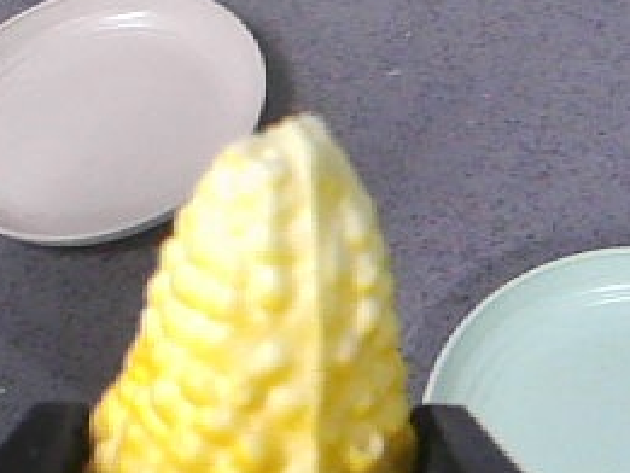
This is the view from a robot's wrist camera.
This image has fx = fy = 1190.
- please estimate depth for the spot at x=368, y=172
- Approximately 647 millimetres.
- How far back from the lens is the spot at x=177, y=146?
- Depth: 677 millimetres.
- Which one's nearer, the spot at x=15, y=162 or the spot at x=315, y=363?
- It looks like the spot at x=315, y=363 is nearer.
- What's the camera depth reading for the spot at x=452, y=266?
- 604 millimetres, roughly.
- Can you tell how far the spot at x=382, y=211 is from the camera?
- Estimated at 632 millimetres.
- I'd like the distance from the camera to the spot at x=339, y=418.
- The camera is 106 millimetres from the spot at x=339, y=418.
